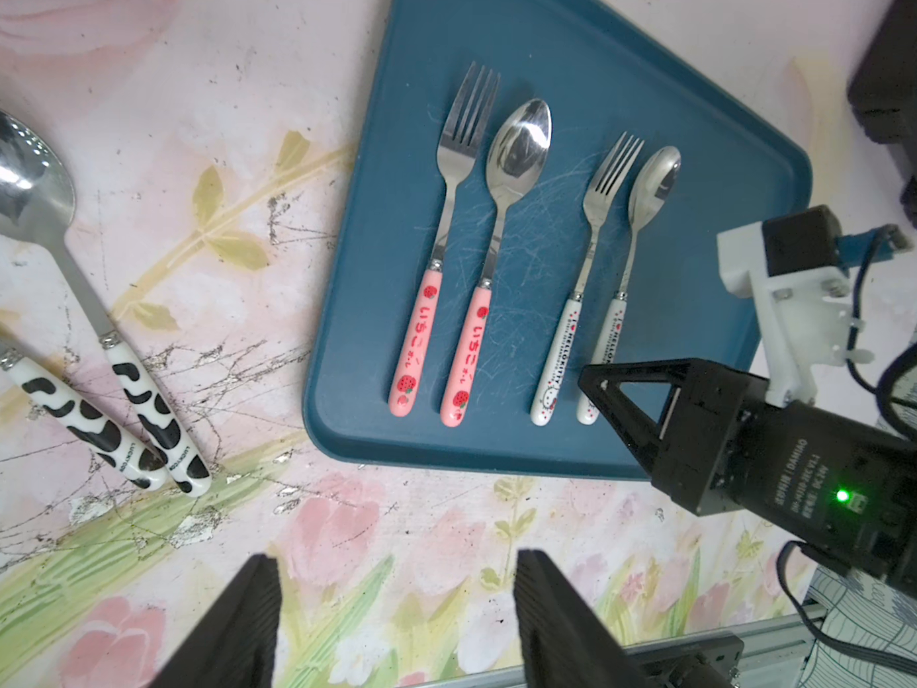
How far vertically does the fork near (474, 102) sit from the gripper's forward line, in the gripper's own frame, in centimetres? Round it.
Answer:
8 up
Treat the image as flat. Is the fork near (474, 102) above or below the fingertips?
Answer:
above
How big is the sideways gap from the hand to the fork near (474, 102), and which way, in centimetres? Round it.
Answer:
4 right
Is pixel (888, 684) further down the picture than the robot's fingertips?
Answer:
yes
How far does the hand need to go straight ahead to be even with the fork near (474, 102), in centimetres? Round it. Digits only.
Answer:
20
